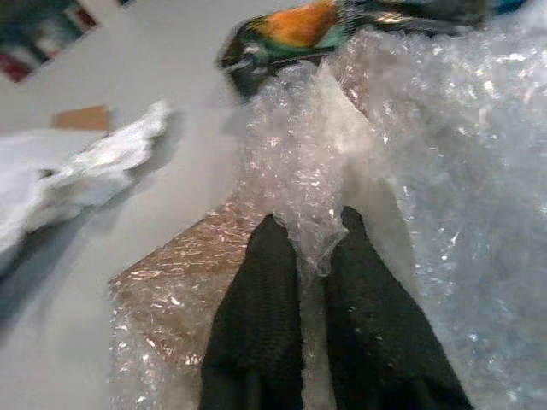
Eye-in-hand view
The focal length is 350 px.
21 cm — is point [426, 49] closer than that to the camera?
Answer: Yes.
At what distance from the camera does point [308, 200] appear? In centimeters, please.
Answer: 8.7 cm.
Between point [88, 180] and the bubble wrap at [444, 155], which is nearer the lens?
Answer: The bubble wrap at [444, 155].
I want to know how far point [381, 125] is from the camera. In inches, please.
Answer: 4.0 in.
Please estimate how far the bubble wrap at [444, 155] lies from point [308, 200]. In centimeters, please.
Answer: 4.0 cm.
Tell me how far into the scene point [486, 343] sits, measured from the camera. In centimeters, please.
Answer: 7.9 cm.
